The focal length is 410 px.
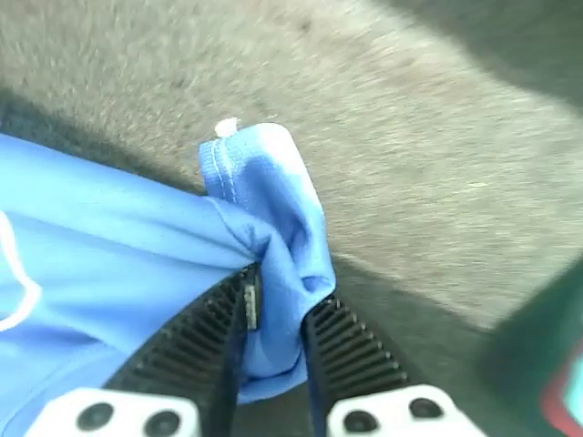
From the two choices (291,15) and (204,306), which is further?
(291,15)

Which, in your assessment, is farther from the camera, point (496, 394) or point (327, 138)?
point (496, 394)

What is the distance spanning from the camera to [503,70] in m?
0.171

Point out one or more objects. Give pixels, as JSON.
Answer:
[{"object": "blue shirt", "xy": [110, 228]}]

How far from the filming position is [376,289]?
0.686ft

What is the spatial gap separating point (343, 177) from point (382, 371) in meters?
0.109

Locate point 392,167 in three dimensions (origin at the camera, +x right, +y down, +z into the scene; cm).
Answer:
(4.1, -2.3, 18.5)

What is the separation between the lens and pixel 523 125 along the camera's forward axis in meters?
0.180

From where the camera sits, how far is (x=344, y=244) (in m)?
0.199

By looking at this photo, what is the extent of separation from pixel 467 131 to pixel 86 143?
16.7 centimetres

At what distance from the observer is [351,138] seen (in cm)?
18.0

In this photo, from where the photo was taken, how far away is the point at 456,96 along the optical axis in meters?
0.175

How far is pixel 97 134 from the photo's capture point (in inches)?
7.04

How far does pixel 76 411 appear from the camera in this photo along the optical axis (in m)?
0.073

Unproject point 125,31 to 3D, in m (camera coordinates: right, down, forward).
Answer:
(-0.070, -0.075, 0.165)

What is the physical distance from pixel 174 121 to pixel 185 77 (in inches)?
0.74

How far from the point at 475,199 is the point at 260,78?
0.365ft

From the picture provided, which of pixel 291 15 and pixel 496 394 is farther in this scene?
pixel 496 394
